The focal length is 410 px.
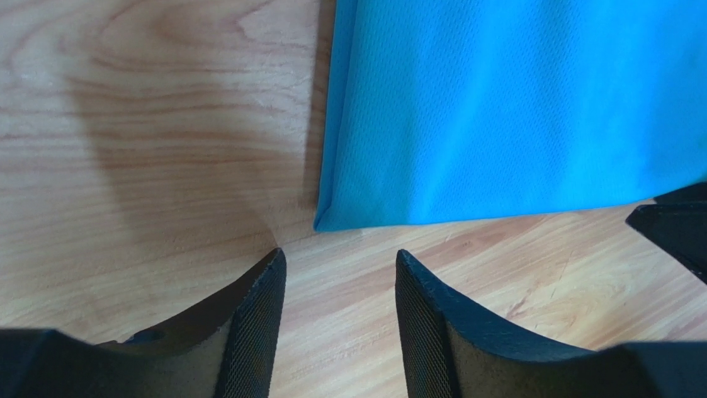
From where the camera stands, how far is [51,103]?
0.101 meters

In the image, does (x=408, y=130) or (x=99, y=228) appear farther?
(x=408, y=130)

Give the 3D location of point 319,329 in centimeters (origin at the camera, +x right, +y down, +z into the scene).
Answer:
(-1.5, 5.7, 17.5)

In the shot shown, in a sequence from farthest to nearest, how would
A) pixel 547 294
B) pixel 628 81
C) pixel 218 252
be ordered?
pixel 547 294
pixel 628 81
pixel 218 252

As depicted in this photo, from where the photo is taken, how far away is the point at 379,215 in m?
0.158

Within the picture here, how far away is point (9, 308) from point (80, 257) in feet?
0.081

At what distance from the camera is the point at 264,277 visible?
0.374 ft

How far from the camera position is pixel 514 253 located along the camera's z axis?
0.711 ft

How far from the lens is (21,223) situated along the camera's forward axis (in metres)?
0.109

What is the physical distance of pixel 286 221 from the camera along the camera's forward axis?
147 mm

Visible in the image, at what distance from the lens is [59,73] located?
0.100 m

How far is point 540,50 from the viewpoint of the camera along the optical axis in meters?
0.165

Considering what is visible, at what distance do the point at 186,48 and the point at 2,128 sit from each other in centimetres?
5.0

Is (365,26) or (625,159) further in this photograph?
(625,159)

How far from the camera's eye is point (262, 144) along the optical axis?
5.17 inches

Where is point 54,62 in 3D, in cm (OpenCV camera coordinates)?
(-7.4, -3.4, 9.9)

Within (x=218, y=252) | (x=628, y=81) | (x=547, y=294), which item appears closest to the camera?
(x=218, y=252)

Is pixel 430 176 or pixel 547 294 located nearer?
pixel 430 176

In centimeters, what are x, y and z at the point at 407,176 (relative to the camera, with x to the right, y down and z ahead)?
(2.0, -0.9, 15.5)

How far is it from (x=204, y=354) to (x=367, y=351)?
14.3 centimetres

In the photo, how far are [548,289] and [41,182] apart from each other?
25.2cm

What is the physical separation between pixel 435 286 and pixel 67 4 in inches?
4.51

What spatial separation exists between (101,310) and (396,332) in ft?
0.420
